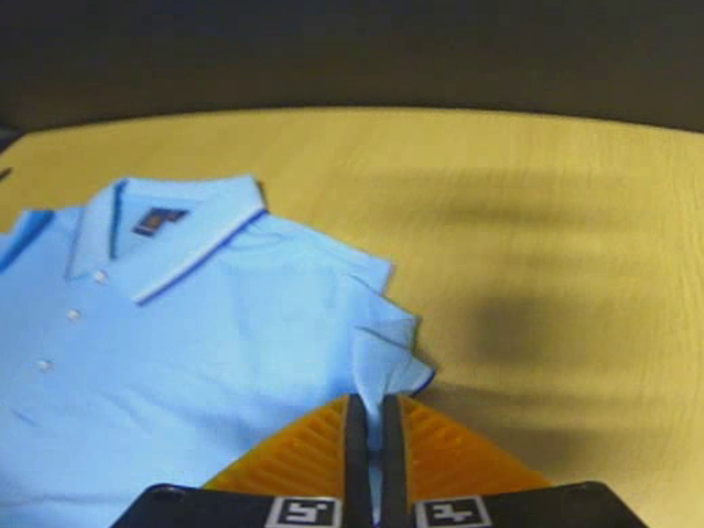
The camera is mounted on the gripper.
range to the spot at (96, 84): 34.2 centimeters.
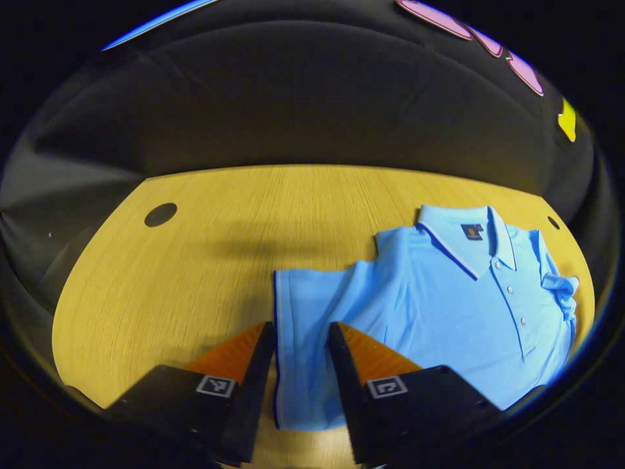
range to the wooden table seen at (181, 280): 16.9 centimeters.
